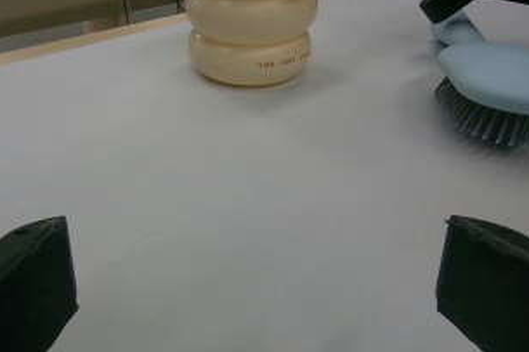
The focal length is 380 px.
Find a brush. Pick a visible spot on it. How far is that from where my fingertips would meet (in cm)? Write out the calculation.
Where the fingertips would meet: pixel (257, 226), depth ~ 11.4 cm
Brush: pixel (510, 92), depth ~ 21.7 cm
Ahead = object depth - fingertip depth = 21.7 - 11.4 = 10.3 cm
Right of the fingertips ~ 15.7 cm
Down from the fingertips ~ -7.1 cm
Straight-line distance = sqrt(ahead**2 + right**2 + down**2) = sqrt(10.3**2 + 15.7**2 + (-7.1)**2) = 20.1 cm
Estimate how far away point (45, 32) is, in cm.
148.3
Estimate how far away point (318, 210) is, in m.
0.200
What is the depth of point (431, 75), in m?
0.325
